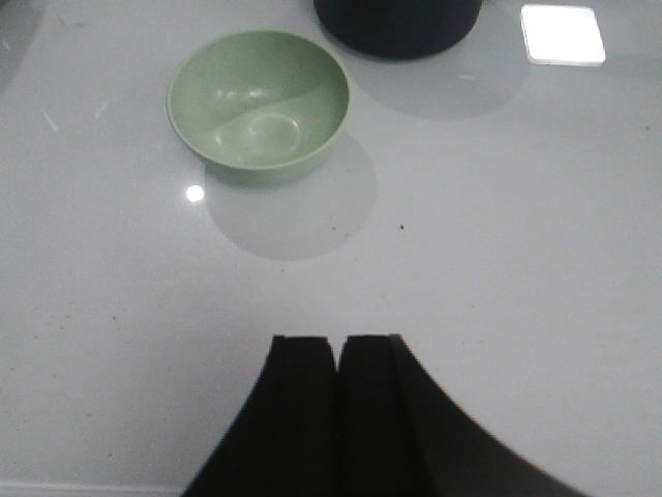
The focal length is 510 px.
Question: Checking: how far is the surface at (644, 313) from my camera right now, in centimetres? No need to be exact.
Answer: 37 cm

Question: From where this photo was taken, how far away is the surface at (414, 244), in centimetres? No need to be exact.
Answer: 39 cm

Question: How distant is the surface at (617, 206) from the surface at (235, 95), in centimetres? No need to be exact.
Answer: 33 cm

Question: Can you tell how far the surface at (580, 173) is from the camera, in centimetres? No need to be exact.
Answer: 42 cm

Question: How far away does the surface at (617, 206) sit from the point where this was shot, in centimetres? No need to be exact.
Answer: 41 cm

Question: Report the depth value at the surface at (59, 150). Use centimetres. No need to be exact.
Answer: 42 cm

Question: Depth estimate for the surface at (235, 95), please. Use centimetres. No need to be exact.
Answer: 44 cm

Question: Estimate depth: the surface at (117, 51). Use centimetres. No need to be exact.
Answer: 47 cm

